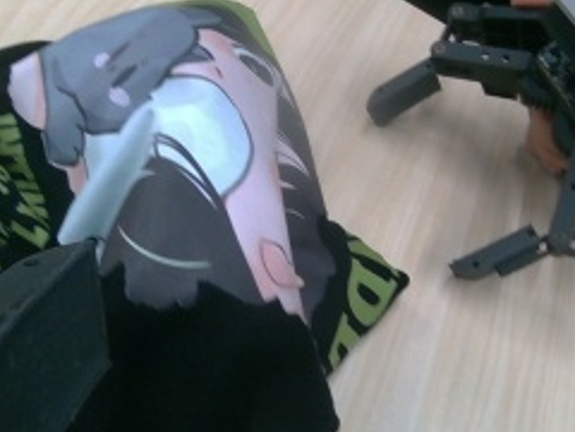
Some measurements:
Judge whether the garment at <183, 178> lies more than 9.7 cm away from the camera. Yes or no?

Yes

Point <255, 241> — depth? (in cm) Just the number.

13.1

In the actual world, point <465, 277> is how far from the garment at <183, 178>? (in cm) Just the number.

16.0

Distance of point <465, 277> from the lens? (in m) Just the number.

0.240

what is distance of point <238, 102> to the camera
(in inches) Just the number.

6.0

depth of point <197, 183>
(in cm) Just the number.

13.1

